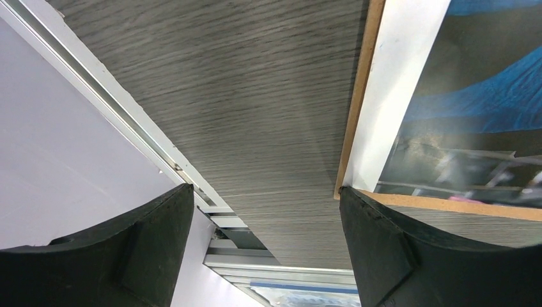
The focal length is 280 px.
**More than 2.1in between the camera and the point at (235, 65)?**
yes

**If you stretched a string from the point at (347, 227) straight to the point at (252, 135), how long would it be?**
~2.5in

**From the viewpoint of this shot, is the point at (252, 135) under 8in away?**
yes

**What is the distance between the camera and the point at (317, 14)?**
~3.3in

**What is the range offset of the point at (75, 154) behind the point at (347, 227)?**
~2.2in

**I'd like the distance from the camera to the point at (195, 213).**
~11.8in

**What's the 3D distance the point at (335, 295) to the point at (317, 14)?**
~13.1in

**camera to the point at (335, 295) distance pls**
~13.1in

